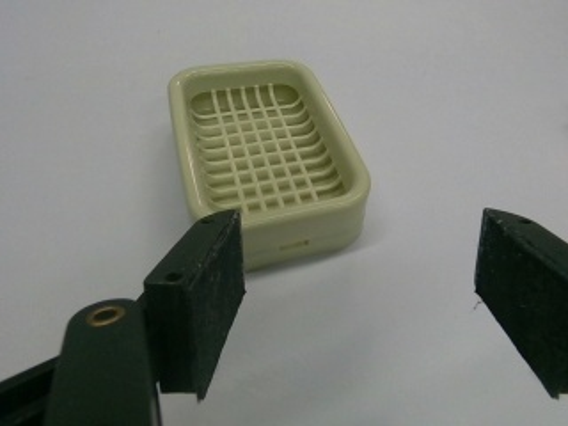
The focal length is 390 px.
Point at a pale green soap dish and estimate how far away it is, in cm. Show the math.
Position in the image: (274, 165)
Edges: (184, 177), (350, 138)
Size in the image = sqrt((350 - 184)**2 + (177 - 138)**2) = 171 px
Actual size ~ 8.4 cm
Depth = focal length * actual size / size in the image = 390 * 8.4 / 171 = 19.2 cm
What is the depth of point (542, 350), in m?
0.076
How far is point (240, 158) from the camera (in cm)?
20.4
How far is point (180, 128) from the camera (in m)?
0.192
